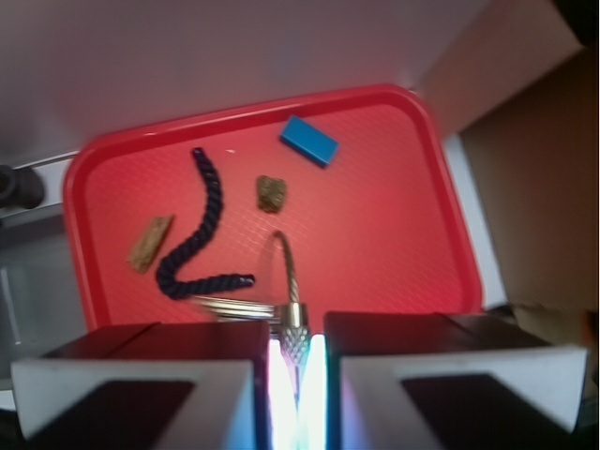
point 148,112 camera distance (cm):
30
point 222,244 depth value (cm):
32
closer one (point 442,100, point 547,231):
point 547,231
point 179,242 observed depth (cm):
32
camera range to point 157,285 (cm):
31
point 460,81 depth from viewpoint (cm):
30
